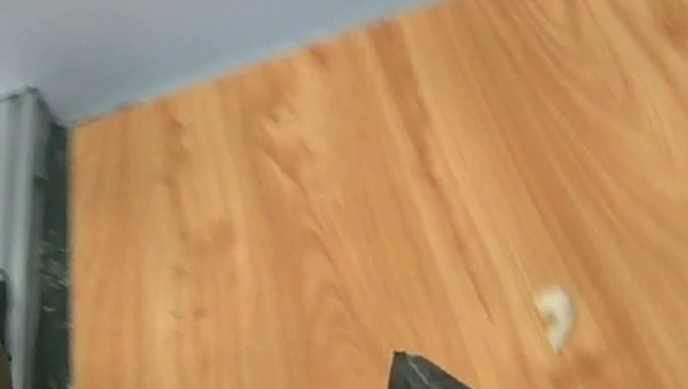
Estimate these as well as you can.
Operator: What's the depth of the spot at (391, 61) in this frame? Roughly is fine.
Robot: approx. 0.61 m
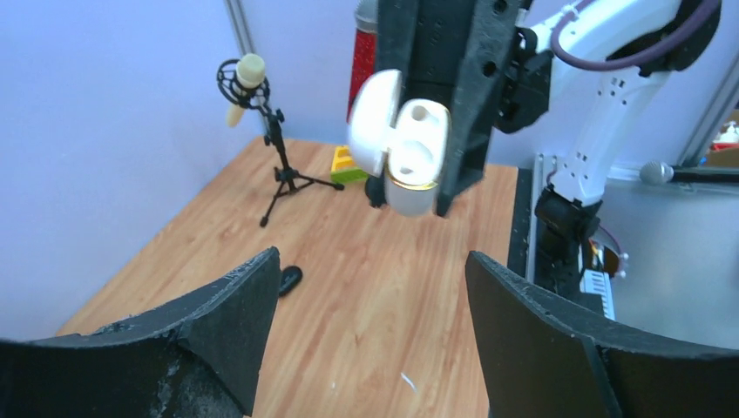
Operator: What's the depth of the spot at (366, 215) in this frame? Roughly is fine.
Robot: approx. 0.79 m
